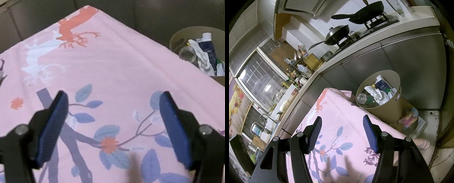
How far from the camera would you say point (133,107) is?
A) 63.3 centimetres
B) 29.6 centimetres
B) 29.6 centimetres
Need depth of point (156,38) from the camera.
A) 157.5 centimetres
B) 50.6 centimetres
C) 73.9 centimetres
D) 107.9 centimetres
C) 73.9 centimetres
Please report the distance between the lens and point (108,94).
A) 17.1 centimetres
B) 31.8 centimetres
B) 31.8 centimetres
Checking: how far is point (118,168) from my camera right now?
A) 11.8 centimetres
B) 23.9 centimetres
B) 23.9 centimetres
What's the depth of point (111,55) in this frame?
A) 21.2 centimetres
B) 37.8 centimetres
B) 37.8 centimetres
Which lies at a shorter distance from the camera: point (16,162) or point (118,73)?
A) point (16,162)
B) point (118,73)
A) point (16,162)
